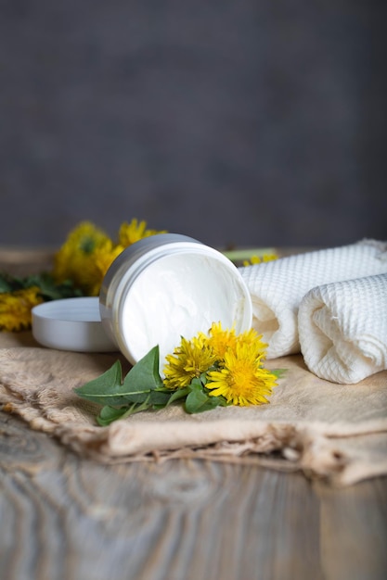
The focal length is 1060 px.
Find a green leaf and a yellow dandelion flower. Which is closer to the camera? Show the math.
Green leaf: pixel (130, 386), depth ≈ 48.7 cm
Yellow dandelion flower: pixel (85, 258), depth ≈ 68.6 cm
Compare the depths: 48.7 < 68.6
Closer to the camera: green leaf
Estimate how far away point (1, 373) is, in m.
0.535
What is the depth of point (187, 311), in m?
0.542
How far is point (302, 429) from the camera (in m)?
0.441
